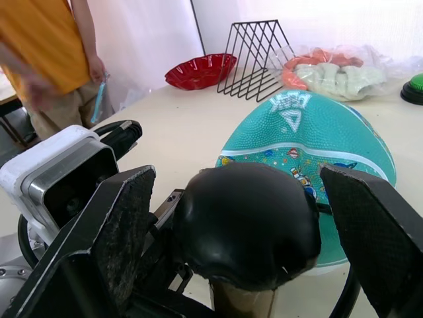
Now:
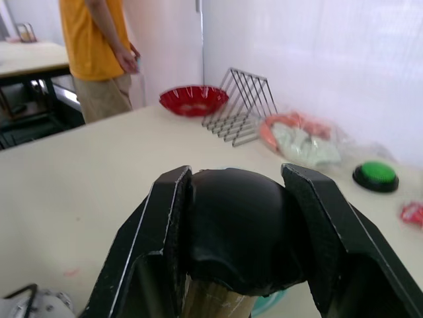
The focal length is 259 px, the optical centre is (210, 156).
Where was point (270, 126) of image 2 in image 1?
[293, 69]
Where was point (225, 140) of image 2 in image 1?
[247, 98]
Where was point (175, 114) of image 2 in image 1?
[186, 90]
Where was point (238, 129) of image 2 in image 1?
[258, 84]
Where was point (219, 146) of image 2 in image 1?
[240, 106]
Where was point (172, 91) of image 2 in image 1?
[175, 69]
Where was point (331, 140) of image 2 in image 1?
[367, 63]
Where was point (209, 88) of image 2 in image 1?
[213, 55]
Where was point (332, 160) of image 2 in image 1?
[376, 81]
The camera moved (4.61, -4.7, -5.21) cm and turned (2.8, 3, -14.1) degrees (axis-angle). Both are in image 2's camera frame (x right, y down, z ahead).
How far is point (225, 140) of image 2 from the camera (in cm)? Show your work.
Same point in image 1: (247, 98)
Lens distortion: small
Corrected for the turn = (247, 98) rotated by (-2.8, -3, 14.1) degrees = (244, 120)
Parallax in y = 120 - 140 = -20 px
Pixels from centre = 120 - 156 = -36 px
Depth = (focal length * move down - pixels from centre * move ahead) / parallax = (259 * (-4.7) - (-36) * (-5.21)) / (-20) = (-1217.3 - 187.56) / (-20) = -1404.86 / (-20) = 70.2 cm
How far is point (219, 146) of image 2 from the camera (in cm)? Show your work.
Same point in image 1: (240, 106)
Lens distortion: small
Corrected for the turn = (240, 106) rotated by (-2.8, -3, 14.1) degrees = (236, 126)
Parallax in y = 126 - 146 = -20 px
Pixels from centre = 126 - 156 = -30 px
Depth = (focal length * move down - pixels from centre * move ahead) / parallax = (259 * (-4.7) - (-30) * (-5.21)) / (-20) = (-1217.3 - 156.3) / (-20) = -1373.6 / (-20) = 68.7 cm
